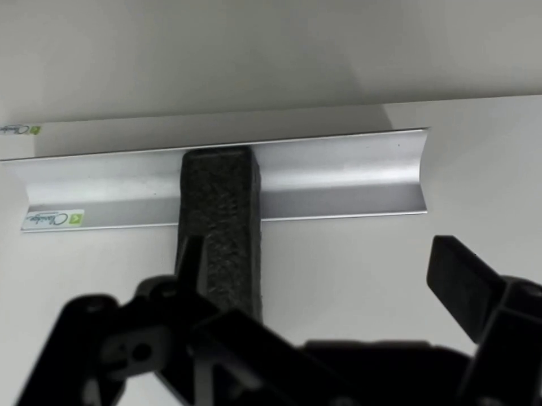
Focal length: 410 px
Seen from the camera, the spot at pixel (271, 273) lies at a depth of 28.7 cm.
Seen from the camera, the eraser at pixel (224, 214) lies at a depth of 25.9 cm.
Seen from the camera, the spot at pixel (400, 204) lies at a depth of 30.5 cm.
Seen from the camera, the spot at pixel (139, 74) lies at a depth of 43.6 cm.
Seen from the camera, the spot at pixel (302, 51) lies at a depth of 43.1 cm.
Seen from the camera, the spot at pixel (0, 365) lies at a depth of 25.9 cm.
